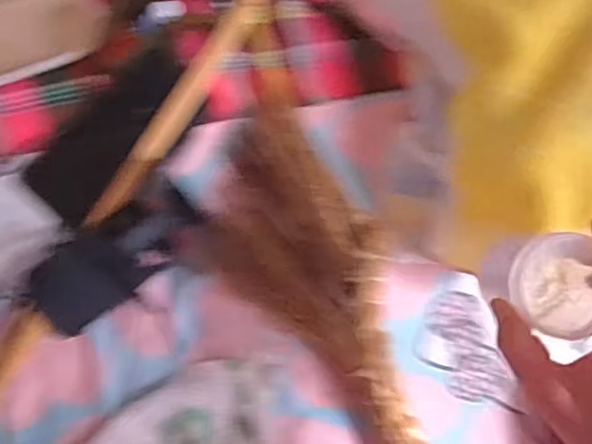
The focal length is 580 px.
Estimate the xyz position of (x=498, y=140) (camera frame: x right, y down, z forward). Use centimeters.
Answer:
(16.3, -6.6, 48.4)

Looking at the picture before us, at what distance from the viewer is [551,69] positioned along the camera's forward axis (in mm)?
461

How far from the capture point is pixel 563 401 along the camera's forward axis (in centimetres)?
34.8

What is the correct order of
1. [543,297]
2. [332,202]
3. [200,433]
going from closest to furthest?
1. [543,297]
2. [200,433]
3. [332,202]

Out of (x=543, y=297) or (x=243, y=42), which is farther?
(x=243, y=42)

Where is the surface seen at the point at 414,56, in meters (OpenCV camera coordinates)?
(0.109, -0.154, 0.548)

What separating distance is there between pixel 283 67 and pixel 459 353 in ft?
1.015

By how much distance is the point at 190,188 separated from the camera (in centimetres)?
49.5

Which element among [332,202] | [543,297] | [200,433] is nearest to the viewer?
[543,297]

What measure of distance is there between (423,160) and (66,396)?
37.2 centimetres

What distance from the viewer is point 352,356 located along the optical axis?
0.496m

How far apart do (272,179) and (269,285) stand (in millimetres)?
93

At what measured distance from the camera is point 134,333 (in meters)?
0.475

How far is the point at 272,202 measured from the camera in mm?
508

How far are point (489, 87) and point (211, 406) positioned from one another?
343 mm

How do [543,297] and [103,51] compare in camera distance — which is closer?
[543,297]

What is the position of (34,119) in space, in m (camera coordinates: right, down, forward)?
(-0.223, -0.088, 0.476)

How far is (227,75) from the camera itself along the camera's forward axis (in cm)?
51.2

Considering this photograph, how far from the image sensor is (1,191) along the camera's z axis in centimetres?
46.3

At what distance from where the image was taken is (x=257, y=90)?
0.523 meters

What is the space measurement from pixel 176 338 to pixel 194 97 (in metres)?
0.207
